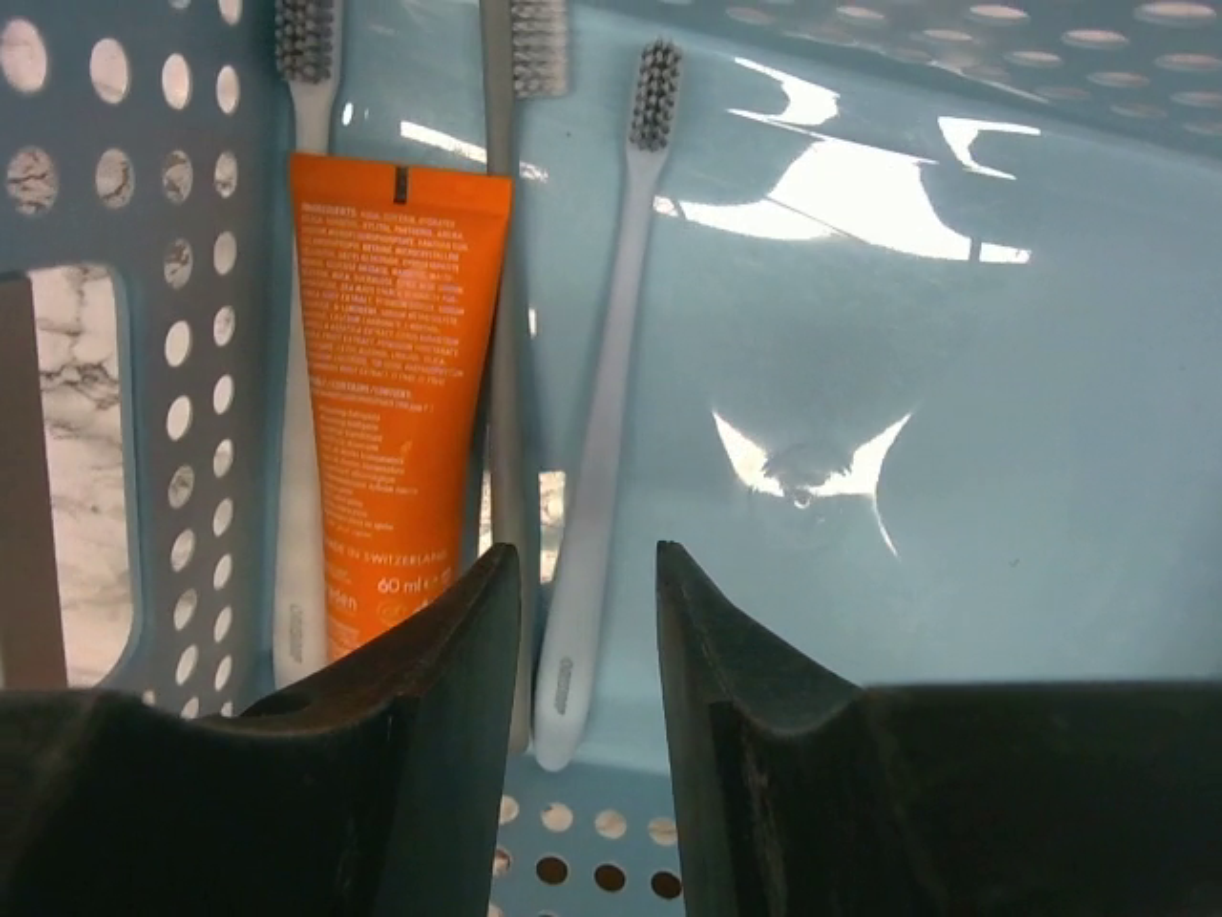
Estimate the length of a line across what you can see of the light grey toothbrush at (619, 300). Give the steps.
Real span ≈ 18.4 cm
Edge pixels: (553, 770), (656, 40)
Span in the image = sqrt((656 - 553)^2 + (770 - 40)^2) = 737 px
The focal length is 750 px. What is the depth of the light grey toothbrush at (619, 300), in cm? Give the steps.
Depth = focal length * real span / span in the image = 750 * 18.4 / 737 = 18.7 cm
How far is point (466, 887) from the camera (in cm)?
9.5
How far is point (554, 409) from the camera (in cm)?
17.8
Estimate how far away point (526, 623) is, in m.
0.192
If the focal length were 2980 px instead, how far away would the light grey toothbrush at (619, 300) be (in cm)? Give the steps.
Depth = focal length * real span / span in the image = 2980 * 18.4 / 737 = 74.4 cm
